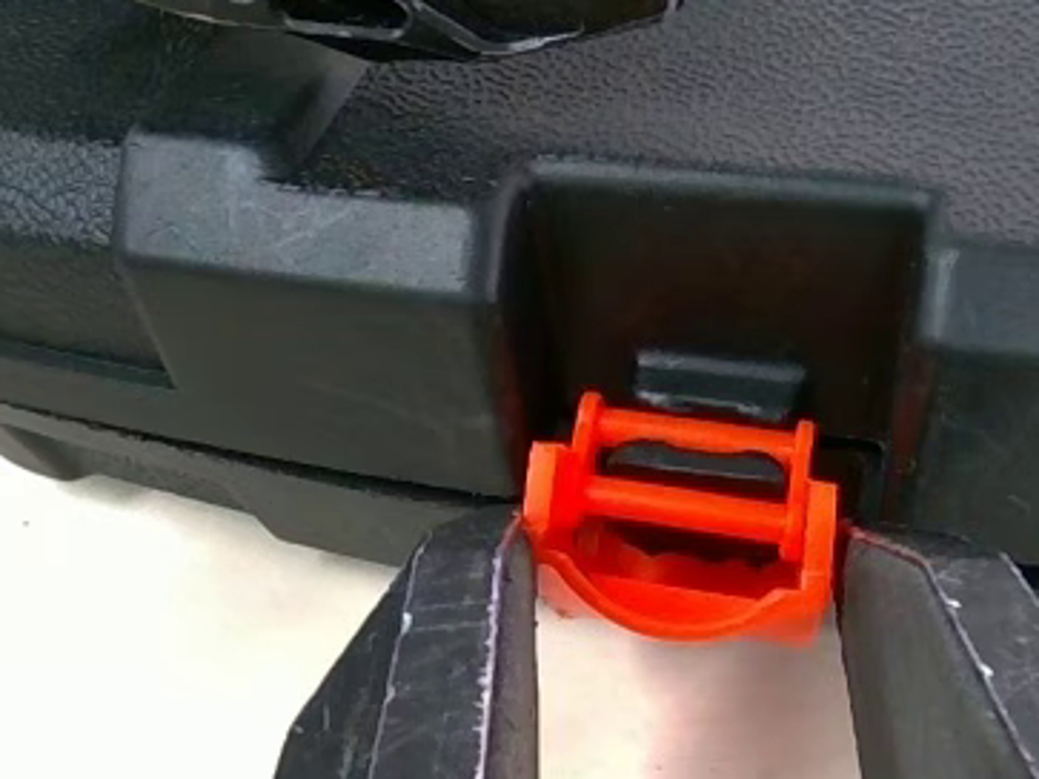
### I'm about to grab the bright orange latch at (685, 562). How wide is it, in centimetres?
roughly 2.8 cm

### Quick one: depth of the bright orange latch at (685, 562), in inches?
It's about 4.3 in away.

